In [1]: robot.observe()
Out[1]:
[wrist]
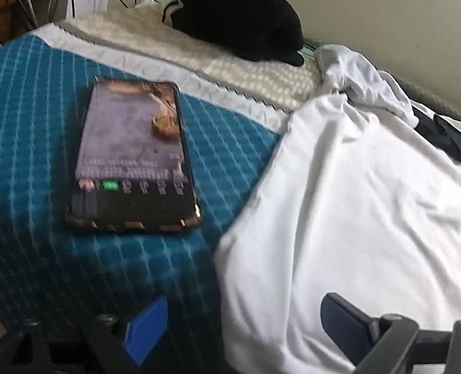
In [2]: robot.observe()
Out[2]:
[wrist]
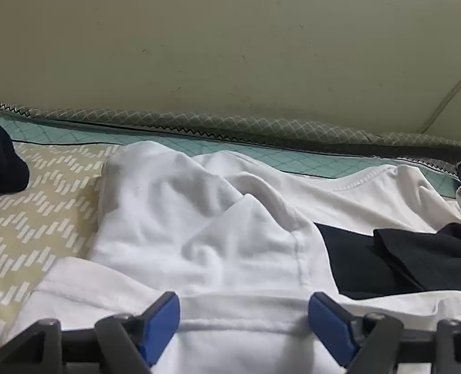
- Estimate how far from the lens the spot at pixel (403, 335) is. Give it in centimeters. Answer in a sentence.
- It's 8.4 cm away.
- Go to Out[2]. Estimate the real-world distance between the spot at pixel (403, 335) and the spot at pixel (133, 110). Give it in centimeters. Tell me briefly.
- Straight line: 47.5 cm.
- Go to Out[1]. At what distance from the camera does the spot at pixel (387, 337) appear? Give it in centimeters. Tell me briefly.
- 8.0 cm, roughly.
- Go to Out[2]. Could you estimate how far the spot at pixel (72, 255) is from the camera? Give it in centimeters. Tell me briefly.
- Roughly 21.1 cm.
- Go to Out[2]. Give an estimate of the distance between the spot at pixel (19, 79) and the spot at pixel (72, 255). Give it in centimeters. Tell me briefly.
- Best guess: 39.5 cm.
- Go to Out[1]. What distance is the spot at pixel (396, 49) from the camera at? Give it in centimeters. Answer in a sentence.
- The depth is 61.9 cm.
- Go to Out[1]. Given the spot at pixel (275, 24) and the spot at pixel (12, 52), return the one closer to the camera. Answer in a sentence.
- The spot at pixel (12, 52) sits closer.
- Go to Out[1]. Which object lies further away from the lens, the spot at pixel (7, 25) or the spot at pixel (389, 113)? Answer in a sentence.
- It would be the spot at pixel (7, 25).
